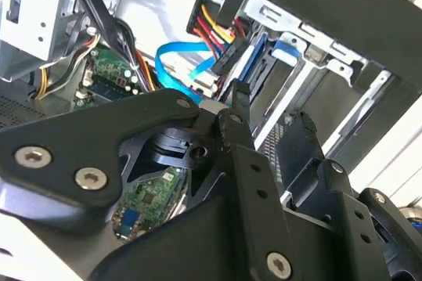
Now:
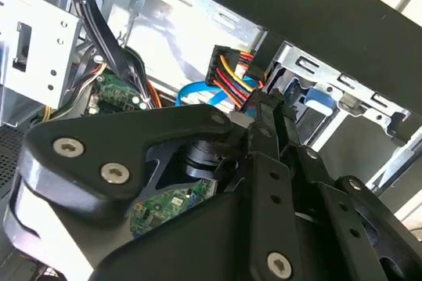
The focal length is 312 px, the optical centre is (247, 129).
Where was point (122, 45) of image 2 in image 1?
[112, 15]
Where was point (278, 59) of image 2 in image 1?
[244, 9]
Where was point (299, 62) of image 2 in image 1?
[263, 11]
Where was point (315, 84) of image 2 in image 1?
[281, 34]
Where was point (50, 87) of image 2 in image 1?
[40, 38]
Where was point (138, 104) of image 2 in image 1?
[130, 77]
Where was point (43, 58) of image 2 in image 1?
[34, 10]
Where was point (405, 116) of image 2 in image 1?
[363, 65]
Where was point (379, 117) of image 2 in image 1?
[341, 69]
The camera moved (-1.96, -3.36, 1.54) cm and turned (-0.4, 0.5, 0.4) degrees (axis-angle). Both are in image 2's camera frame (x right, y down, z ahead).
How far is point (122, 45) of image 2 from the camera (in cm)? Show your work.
Same point in image 1: (112, 15)
Lens distortion: small
With the camera's turn undone = (112, 15) rotated by (0.4, -0.5, -0.4) degrees = (108, 13)
Parallax in y = 13 − 45 = -32 px
Pixels from centre = 13 − 129 = -116 px
Depth = (focal length × move down − pixels from centre × move ahead) / parallax = (312 × (-3.36) − (-116) × 1.54) / (-32) = (-1048.32 − (-178.64)) / (-32) = -869.68 / (-32) = 27.2 cm
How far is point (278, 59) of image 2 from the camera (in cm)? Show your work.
Same point in image 1: (244, 9)
Lens distortion: small
With the camera's turn undone = (244, 9) rotated by (0.4, -0.5, -0.4) degrees = (240, 7)
Parallax in y = 7 − 59 = -52 px
Pixels from centre = 7 − 129 = -122 px
Depth = (focal length × move down − pixels from centre × move ahead) / parallax = (312 × (-3.36) − (-122) × 1.54) / (-52) = (-1048.32 − (-187.88)) / (-52) = -860.44 / (-52) = 16.5 cm
